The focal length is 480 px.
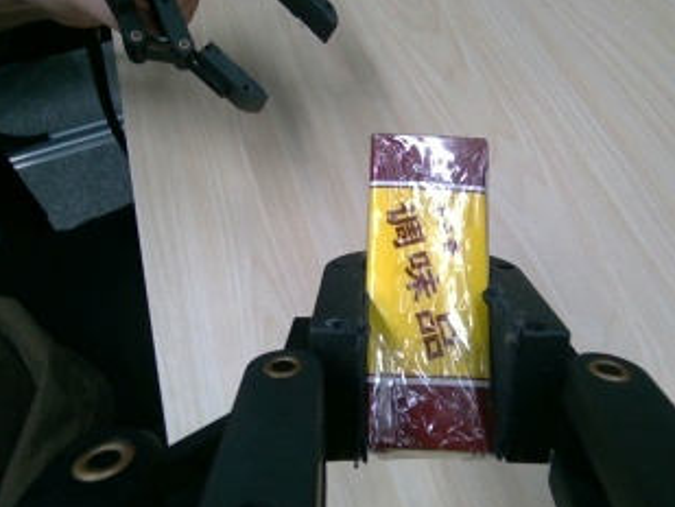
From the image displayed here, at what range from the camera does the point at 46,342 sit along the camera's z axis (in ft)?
1.26

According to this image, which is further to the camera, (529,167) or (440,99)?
(440,99)

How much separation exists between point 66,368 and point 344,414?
0.37 metres

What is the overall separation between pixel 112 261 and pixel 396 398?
0.41 meters

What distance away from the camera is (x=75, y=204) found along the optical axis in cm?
116.6

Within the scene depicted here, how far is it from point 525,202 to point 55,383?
1.190ft

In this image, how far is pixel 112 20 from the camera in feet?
0.88

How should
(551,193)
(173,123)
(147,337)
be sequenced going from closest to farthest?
(551,193) → (173,123) → (147,337)

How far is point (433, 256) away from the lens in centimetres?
9.1

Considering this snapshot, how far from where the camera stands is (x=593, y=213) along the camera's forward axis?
28.1cm

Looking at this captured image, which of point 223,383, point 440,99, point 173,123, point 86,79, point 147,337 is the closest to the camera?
point 223,383

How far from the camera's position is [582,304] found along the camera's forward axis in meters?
0.26

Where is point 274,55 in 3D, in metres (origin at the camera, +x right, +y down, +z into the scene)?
(-0.050, -0.158, 0.384)

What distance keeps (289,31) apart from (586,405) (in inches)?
15.71

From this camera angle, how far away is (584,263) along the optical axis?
10.55 inches

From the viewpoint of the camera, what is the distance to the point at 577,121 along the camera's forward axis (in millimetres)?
314

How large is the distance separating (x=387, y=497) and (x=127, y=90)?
0.35m

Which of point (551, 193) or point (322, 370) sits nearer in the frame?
point (322, 370)

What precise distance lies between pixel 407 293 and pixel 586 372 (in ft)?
0.11

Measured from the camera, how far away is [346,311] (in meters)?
0.08

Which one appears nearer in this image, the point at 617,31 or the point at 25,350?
the point at 617,31

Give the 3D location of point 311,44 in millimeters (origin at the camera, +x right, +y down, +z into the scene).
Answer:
(-20, -168, 385)

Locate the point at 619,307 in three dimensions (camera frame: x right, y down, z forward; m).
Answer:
(0.157, 0.030, 0.253)
